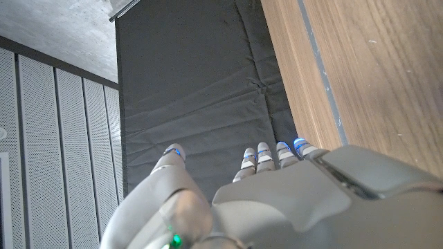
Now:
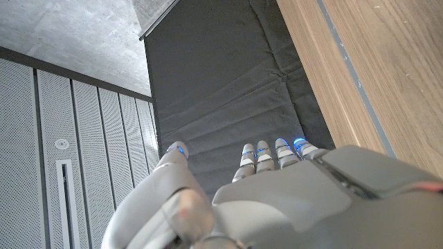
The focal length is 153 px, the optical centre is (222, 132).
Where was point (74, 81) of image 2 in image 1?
[21, 56]
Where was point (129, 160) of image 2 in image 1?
[91, 157]
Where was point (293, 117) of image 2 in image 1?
[269, 132]
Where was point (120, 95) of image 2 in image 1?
[85, 80]
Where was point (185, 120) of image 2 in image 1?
[155, 121]
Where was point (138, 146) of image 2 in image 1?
[103, 142]
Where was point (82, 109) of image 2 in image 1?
[30, 92]
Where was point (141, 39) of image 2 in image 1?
[112, 20]
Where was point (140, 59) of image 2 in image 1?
[111, 43]
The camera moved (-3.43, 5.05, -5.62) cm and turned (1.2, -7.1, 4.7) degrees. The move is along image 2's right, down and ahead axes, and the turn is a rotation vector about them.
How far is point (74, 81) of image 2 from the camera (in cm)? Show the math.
Same point in image 1: (21, 56)
Lens distortion: small, but non-square pixels can throw off triangulation
Estimated depth: about 129.4 cm
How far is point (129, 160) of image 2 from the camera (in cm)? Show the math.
Same point in image 1: (91, 157)
Lens distortion: small
Corrected for the turn = (91, 157) rotated by (-1.2, 7.1, -4.7) degrees = (123, 167)
Parallax in y = 167 - 160 = 7 px, too small to triangulate
Estimated depth: about 151.0 cm
